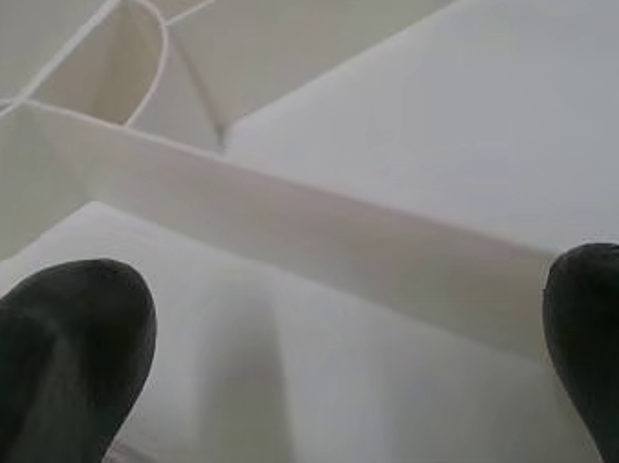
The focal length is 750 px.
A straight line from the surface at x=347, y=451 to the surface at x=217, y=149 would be 3.2 in long.
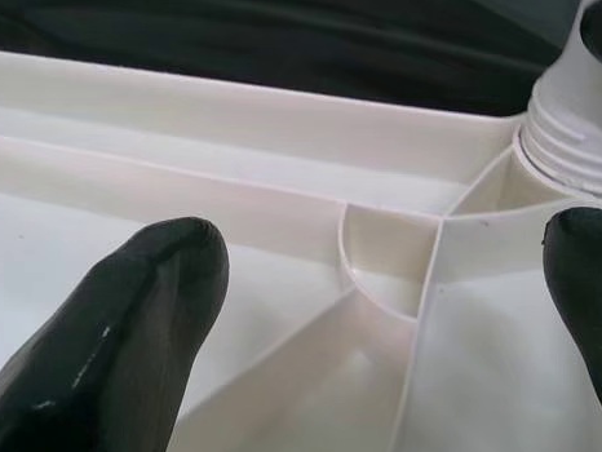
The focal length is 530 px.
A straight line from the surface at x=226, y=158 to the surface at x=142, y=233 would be 5.3 in long.
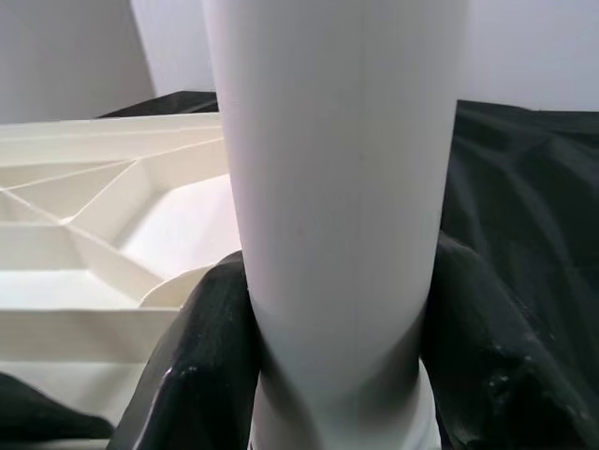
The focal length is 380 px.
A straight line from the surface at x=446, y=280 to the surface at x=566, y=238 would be 9.4 in long.
